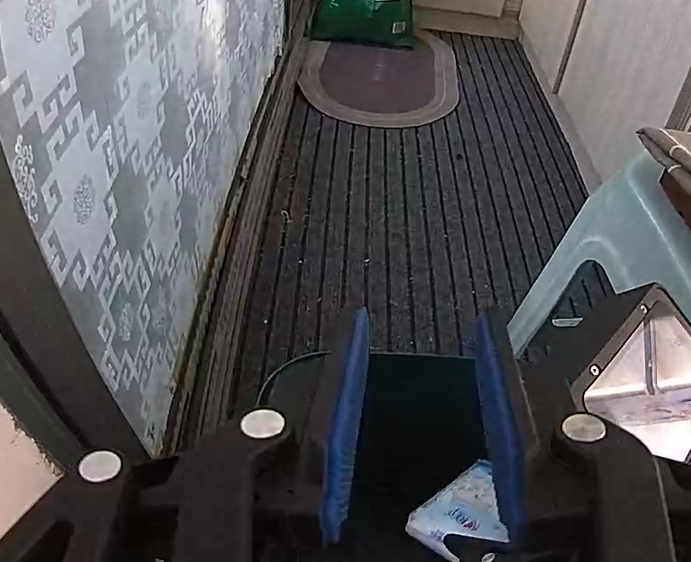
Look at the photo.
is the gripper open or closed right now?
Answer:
it's open
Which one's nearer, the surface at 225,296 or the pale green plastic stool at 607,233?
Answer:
Looks like the pale green plastic stool at 607,233.
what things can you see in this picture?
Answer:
there's a striped dark floor covering, an oval mat, a green bag, a pale green plastic stool, a patterned panel on the left, a blue and white packet and the gripper's jaws.
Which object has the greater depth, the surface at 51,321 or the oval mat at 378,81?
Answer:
The oval mat at 378,81 lies farther out.
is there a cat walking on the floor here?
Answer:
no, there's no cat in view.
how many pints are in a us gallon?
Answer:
there are 8 pints in a us gallon.
